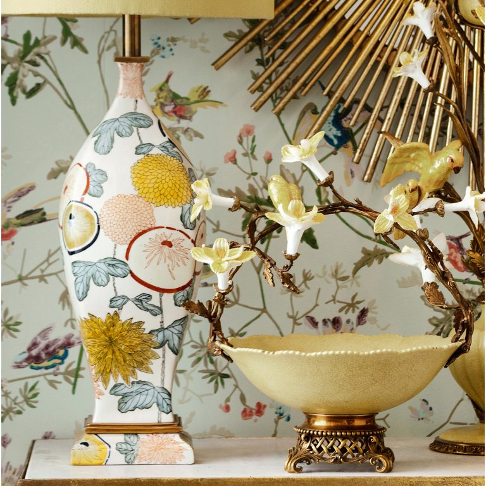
**The lamp rod at (x=131, y=40) — how wide is it in reality? (in metres)**
0.02

**I'd like to know the width of the white vase with floral pattern at (x=131, y=278). (in metres)**
0.16

**The white vase with floral pattern at (x=131, y=278): how long? (in metres)**
0.48

**camera to the lamp rod at (x=131, y=40) distance pls
(in metres)**
1.49

**Measure longest side of the square ceramic lamp foot at (x=133, y=444). (in metres)**
0.14

